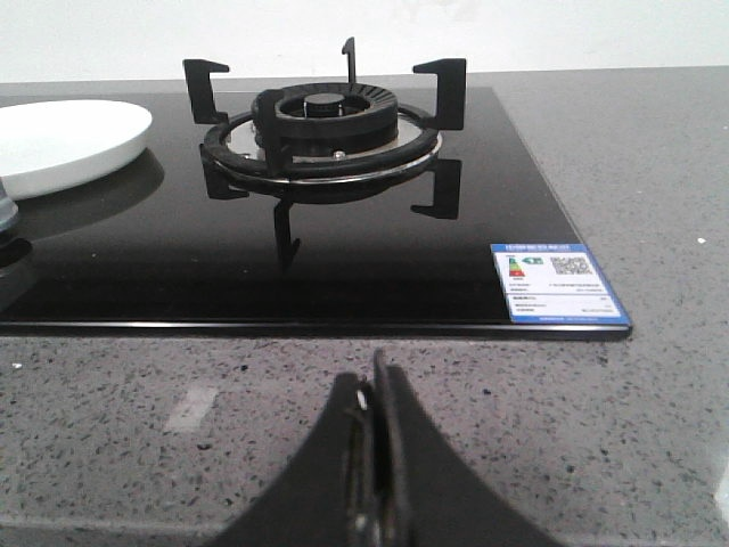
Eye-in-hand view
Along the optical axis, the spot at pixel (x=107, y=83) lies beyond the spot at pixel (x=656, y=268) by 16.0 inches.
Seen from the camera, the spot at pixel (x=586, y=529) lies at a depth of 6.3 inches.
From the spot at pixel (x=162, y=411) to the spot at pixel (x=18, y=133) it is 14.0 inches.
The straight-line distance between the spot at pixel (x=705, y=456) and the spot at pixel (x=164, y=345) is 7.9 inches.
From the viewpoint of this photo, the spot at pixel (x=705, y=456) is 7.1 inches away.
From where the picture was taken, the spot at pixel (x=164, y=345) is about 9.3 inches away.
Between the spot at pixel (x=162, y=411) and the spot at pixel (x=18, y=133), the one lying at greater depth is the spot at pixel (x=18, y=133).
